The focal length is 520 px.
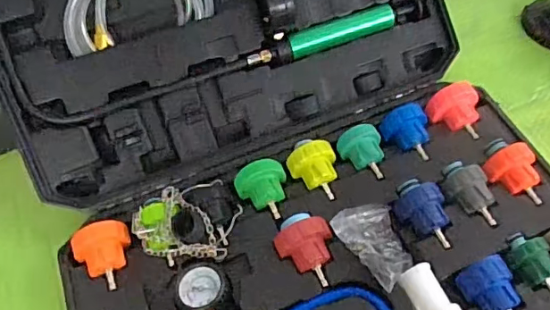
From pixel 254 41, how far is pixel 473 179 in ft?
1.04

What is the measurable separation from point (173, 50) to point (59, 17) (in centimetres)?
13.6

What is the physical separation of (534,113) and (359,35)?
26.7cm

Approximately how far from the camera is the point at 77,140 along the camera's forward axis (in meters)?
0.63

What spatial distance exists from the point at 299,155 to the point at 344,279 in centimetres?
15.6

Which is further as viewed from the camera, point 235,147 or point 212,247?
point 235,147

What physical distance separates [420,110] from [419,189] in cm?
11.6

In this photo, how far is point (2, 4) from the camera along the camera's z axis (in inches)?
24.10

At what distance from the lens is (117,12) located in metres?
0.65

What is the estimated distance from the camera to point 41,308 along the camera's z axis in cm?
60.7

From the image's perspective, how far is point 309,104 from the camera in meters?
0.67

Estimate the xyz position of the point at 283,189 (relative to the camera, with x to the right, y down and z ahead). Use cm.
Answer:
(1.1, 4.1, 61.5)

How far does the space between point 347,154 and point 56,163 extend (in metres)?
0.35

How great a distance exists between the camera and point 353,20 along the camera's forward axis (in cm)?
68.0

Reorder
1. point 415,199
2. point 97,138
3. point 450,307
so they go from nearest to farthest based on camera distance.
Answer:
point 450,307, point 415,199, point 97,138

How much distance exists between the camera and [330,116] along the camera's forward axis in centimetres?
67.4

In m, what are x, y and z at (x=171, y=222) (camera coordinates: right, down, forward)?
(-0.117, 0.077, 0.595)

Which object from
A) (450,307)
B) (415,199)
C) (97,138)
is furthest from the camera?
(97,138)

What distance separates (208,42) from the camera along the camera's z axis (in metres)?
0.66

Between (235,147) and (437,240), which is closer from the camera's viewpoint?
(437,240)

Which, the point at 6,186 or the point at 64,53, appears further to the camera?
the point at 6,186

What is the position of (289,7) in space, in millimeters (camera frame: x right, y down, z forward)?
(18, -178, 622)

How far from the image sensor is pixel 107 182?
2.104ft
